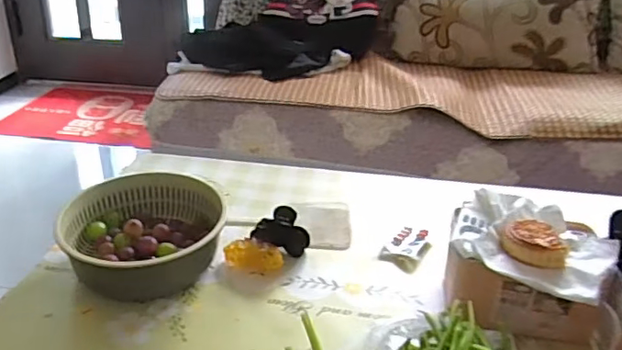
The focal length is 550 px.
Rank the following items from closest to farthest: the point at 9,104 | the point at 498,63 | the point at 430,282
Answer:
the point at 430,282, the point at 498,63, the point at 9,104

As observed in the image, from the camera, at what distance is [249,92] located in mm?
1500

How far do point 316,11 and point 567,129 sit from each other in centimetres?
87.6

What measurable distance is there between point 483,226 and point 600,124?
91.2cm

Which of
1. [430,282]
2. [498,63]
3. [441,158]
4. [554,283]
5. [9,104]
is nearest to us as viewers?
[554,283]

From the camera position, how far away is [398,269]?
2.566 ft

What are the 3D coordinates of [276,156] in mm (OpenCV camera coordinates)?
(-91, -49, 1439)

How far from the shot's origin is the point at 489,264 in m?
0.624

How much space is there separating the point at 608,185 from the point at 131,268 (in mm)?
1174

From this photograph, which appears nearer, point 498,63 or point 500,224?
point 500,224

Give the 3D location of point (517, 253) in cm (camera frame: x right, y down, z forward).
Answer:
(22.6, 8.5, 63.7)

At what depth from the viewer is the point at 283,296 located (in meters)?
0.718

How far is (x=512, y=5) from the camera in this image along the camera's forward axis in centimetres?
175.0

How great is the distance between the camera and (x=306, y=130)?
1.428 m

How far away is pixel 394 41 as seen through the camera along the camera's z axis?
190.9 cm

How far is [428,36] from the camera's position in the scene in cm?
179.6

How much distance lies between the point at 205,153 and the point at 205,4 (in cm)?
143.2

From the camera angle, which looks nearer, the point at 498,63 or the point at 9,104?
the point at 498,63

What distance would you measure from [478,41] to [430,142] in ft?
1.798

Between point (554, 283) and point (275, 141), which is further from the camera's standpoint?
point (275, 141)

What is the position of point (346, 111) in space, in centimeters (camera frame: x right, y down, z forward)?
(8.9, -16.3, 142.2)

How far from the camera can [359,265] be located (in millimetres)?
781

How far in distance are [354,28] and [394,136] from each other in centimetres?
58.9
